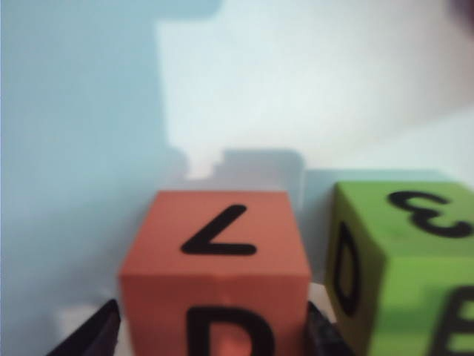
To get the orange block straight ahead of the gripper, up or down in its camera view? up
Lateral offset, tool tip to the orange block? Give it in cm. right 0.2
